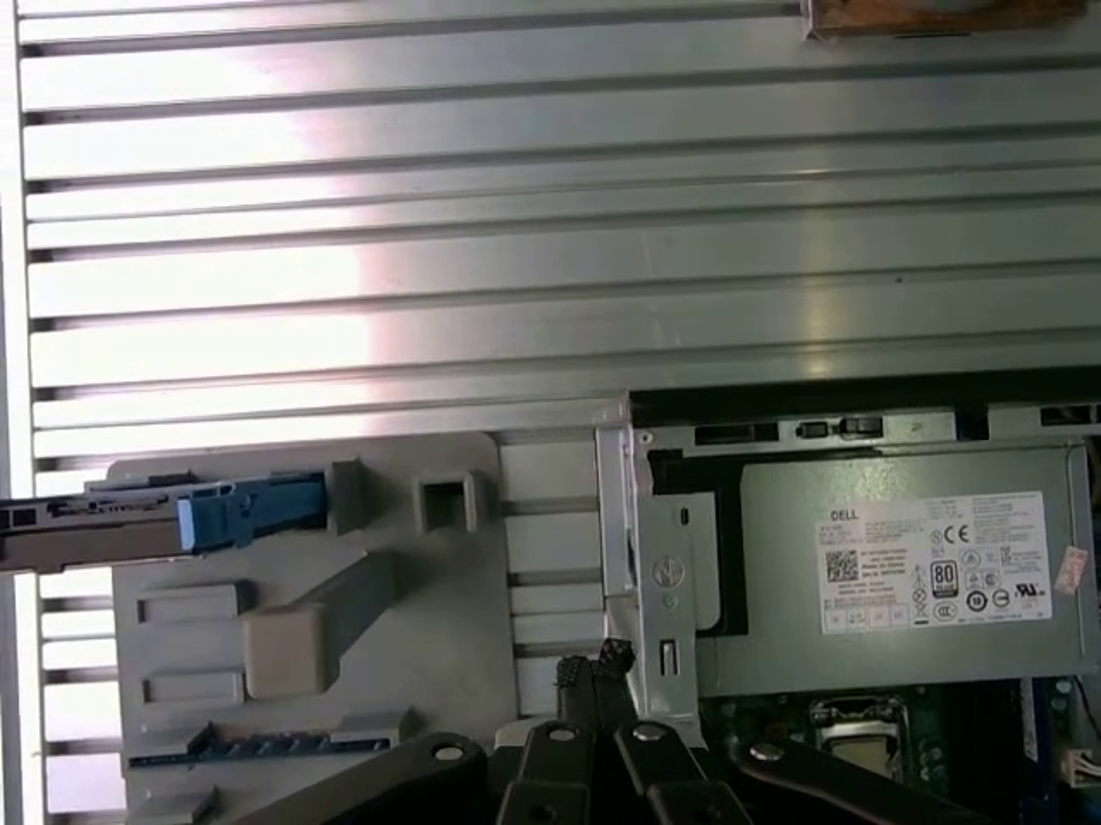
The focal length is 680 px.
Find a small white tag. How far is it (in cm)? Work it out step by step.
Position in the image: (1076, 557)
Opposite edges: (1064, 591), (1078, 549)
Apparent size = √((1078 - 1064)² + (591 - 549)²) = 44 px
Physical size ≈ 1.5 cm
Depth = focal length × physical size / apparent size = 680 × 1.5 / 44 = 23.2 cm
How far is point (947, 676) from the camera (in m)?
0.223
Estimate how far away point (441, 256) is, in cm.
38.5
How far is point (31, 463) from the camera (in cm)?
38.2
